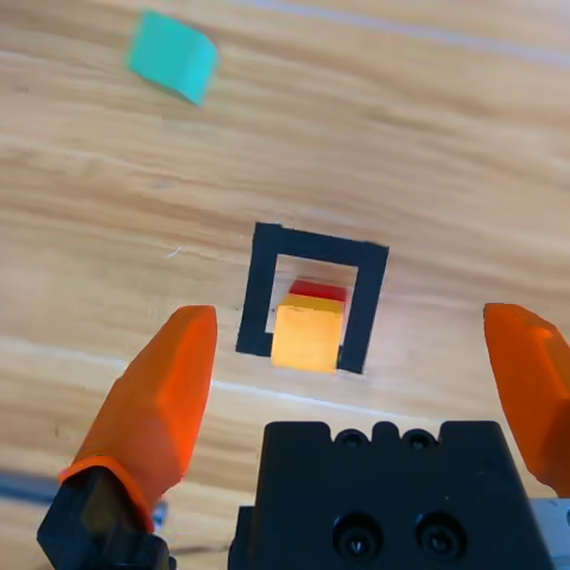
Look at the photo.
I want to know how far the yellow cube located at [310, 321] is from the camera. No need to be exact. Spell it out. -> Twenty-eight centimetres.
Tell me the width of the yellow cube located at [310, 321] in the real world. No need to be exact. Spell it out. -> Four centimetres.
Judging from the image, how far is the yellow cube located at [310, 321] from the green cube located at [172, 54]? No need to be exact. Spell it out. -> Nineteen centimetres.
